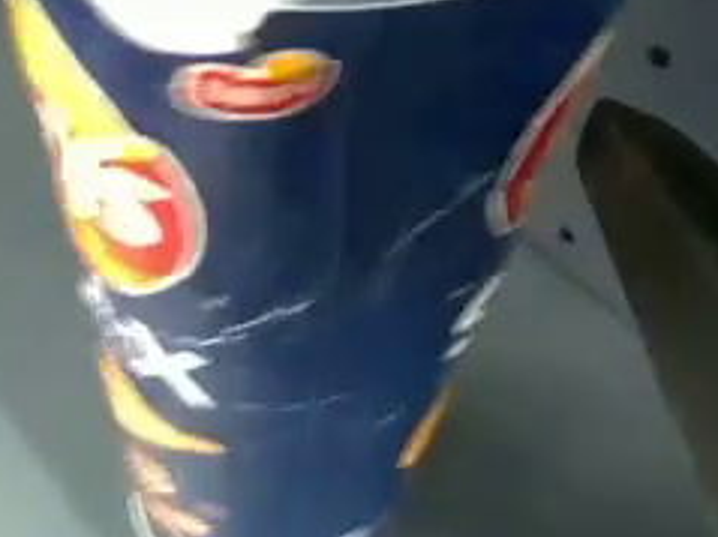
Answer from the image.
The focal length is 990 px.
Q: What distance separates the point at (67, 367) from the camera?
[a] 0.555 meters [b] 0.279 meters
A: b
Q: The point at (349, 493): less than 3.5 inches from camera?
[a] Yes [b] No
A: b
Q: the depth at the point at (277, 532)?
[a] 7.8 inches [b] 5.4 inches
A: a
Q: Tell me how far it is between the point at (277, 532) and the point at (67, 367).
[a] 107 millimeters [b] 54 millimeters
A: a
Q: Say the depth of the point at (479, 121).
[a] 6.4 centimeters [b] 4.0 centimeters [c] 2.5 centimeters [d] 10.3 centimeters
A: d
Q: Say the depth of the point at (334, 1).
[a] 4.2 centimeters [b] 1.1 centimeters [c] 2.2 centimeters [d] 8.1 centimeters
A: d
